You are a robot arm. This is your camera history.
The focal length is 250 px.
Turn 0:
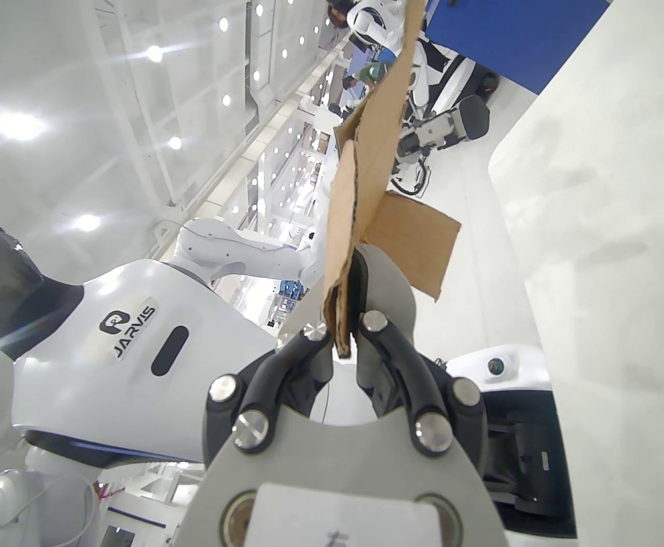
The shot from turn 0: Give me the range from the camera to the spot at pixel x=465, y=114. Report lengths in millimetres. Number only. 313
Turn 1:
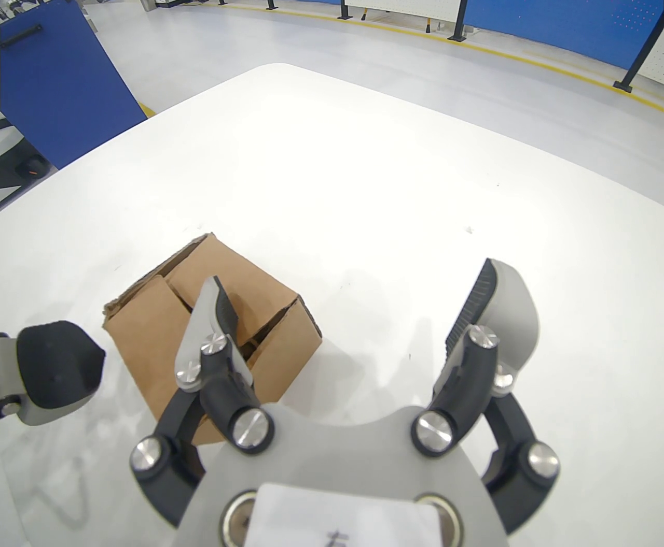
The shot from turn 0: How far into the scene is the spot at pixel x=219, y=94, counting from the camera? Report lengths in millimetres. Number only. 4862
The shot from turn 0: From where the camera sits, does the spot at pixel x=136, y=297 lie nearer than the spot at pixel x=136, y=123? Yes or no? yes
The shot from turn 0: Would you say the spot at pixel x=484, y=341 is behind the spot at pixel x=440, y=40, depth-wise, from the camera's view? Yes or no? yes
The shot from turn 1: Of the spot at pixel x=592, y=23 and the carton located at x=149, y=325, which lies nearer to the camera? carton located at x=149, y=325
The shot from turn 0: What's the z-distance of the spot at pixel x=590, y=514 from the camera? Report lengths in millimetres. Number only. 202
